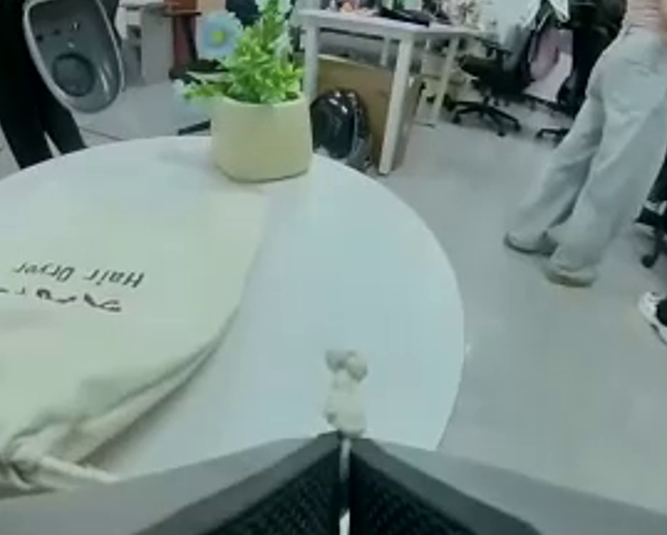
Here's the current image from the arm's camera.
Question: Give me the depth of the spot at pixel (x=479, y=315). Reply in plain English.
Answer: Measured from the camera, the spot at pixel (x=479, y=315) is 119.4 cm away.

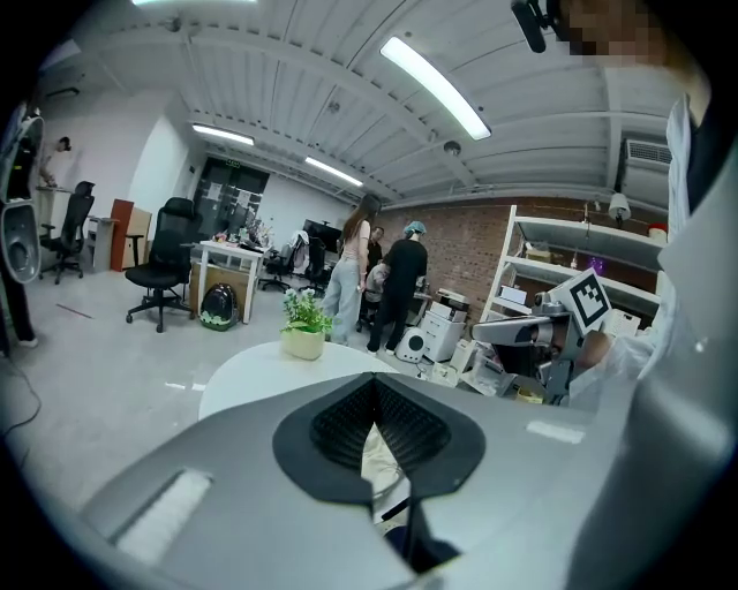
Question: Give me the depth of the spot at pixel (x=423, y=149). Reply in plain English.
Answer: Measured from the camera, the spot at pixel (x=423, y=149) is 184.7 cm away.

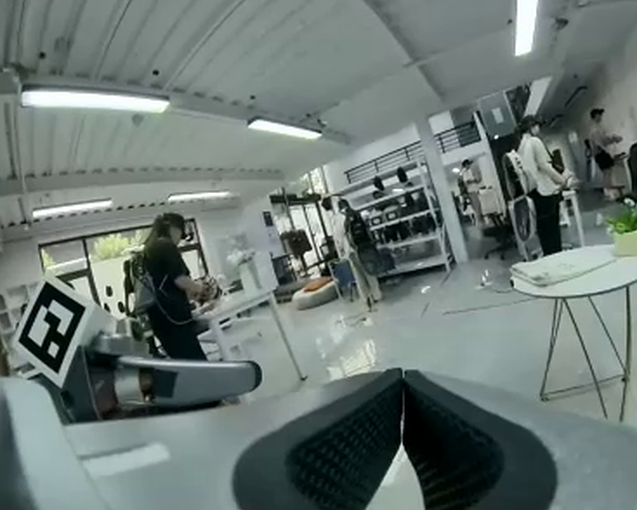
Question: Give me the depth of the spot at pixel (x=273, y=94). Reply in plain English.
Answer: Measured from the camera, the spot at pixel (x=273, y=94) is 290.2 cm away.

